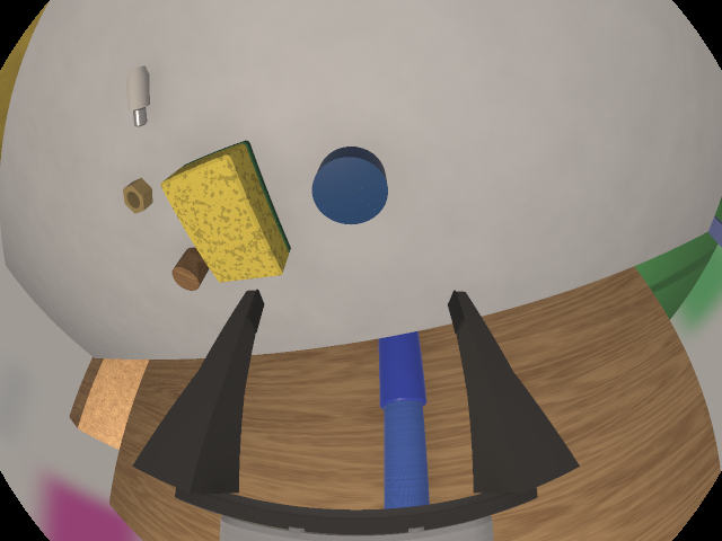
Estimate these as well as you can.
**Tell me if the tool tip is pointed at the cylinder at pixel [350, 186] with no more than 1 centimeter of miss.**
no

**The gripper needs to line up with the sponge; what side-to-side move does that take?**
8.0 centimeters to the left, approximately.

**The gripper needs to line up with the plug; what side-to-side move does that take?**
About 14.3 centimeters to the left.

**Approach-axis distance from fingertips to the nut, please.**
Estimated 7.5 centimeters.

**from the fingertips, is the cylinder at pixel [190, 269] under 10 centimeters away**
no

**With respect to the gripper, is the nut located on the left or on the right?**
Left!

